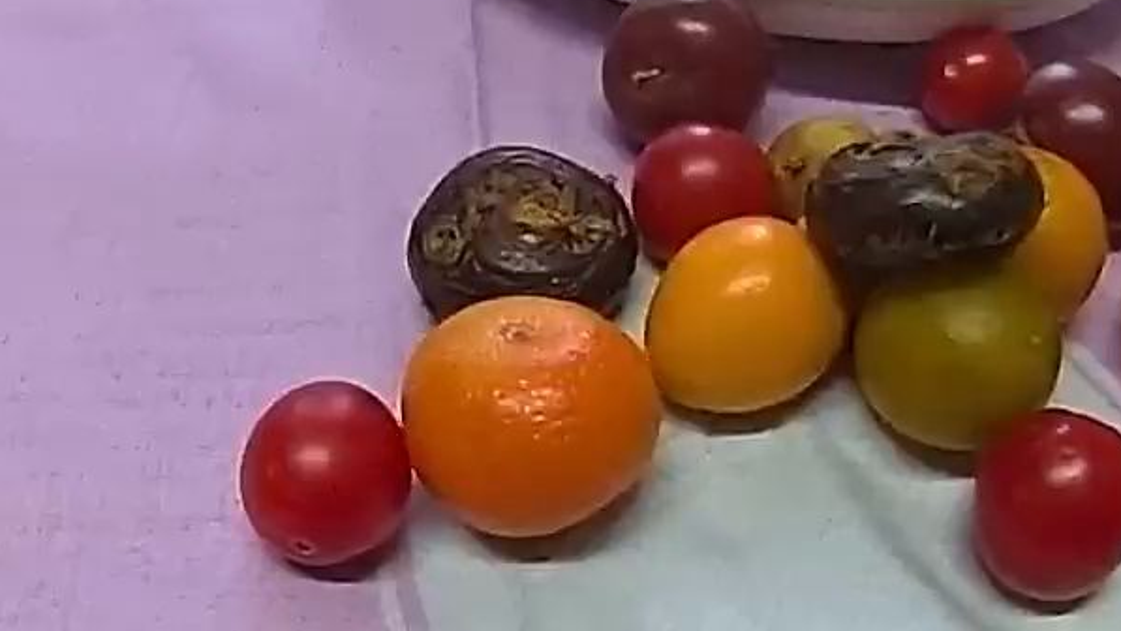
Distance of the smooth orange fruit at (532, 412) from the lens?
18.3 cm
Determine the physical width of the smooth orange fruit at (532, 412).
4.2 cm
